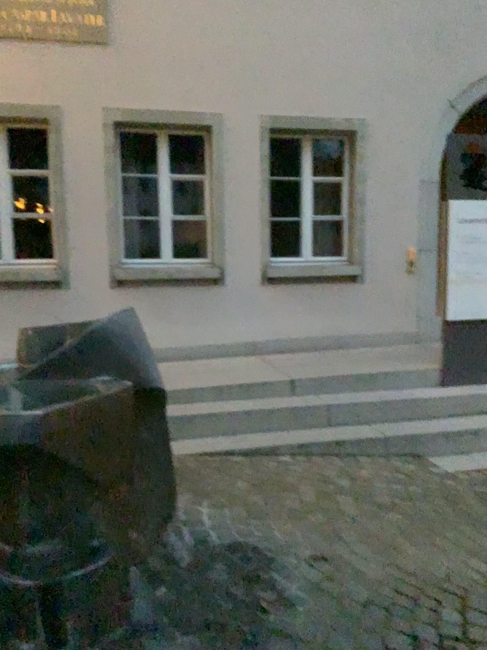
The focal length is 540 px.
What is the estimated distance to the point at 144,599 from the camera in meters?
1.98

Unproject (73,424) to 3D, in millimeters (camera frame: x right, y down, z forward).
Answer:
(-535, 336, 1719)

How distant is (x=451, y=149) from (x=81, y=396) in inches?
147

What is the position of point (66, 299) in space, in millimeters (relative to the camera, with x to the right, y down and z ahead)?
(-1611, -166, 4949)

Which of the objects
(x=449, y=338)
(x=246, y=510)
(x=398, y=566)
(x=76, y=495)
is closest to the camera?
(x=76, y=495)

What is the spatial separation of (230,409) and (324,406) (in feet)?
2.44

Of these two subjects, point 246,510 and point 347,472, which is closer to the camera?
point 246,510

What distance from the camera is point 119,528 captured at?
6.83ft

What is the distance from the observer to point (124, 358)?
2.06m

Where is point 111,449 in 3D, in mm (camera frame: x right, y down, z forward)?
(-463, 465, 1917)

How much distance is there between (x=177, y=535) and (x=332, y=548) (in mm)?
708

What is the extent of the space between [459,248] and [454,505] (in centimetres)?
212

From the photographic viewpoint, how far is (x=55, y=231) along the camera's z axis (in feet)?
16.4

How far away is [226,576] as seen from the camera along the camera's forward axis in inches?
84.5

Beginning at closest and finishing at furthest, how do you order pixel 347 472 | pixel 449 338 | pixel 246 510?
pixel 246 510 → pixel 347 472 → pixel 449 338

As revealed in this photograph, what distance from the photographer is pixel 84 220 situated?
4973mm

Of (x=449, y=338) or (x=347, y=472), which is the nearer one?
(x=347, y=472)

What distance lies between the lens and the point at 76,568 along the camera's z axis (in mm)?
1879

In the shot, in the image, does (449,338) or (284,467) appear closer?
(284,467)

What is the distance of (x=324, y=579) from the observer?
222 cm

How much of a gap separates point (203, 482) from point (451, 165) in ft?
10.4

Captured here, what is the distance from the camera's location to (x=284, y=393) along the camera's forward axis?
13.7 ft

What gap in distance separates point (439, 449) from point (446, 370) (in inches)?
34.7
